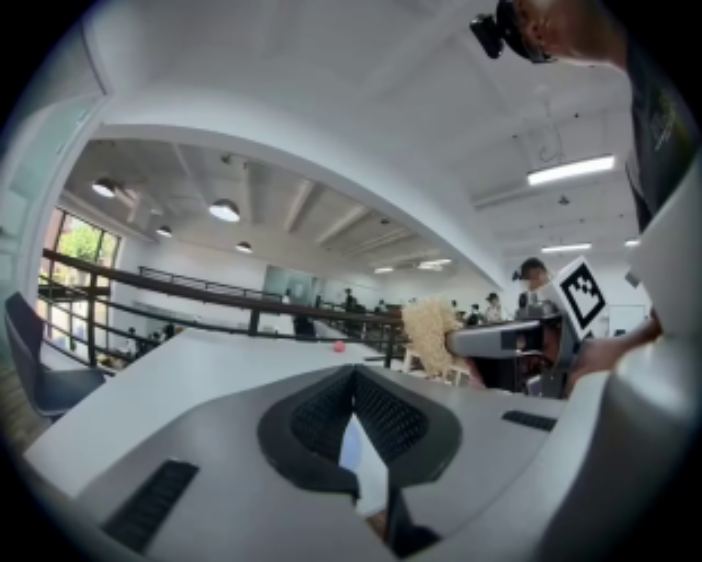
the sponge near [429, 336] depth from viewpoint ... 17 centimetres
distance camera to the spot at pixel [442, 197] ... 231 centimetres
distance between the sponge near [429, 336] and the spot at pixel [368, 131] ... 240 centimetres
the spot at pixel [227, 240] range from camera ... 526 centimetres
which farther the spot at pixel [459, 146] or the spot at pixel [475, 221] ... the spot at pixel [475, 221]
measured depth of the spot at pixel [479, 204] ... 275 centimetres
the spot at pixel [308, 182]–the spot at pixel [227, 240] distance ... 410 centimetres
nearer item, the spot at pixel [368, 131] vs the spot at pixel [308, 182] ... the spot at pixel [368, 131]
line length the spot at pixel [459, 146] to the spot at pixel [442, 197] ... 88 centimetres
